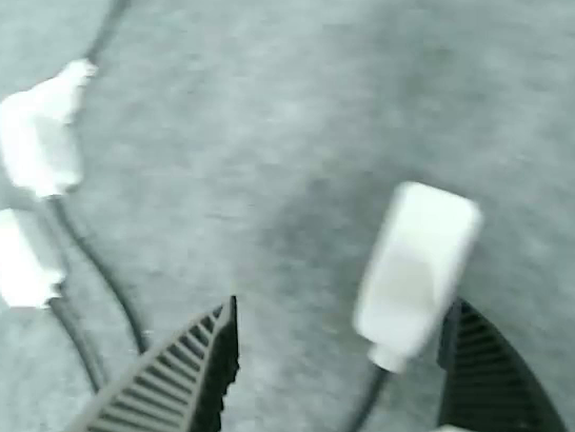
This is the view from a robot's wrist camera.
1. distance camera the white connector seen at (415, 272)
13.0 centimetres
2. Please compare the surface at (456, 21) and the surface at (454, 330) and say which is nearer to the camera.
the surface at (454, 330)
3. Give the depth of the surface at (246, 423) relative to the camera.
16.7 centimetres
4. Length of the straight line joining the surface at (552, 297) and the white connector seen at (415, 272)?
4.1 centimetres
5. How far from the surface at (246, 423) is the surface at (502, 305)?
9.4 centimetres
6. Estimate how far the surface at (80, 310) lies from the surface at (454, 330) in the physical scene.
15.3 centimetres
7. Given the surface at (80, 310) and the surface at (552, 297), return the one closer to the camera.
the surface at (552, 297)
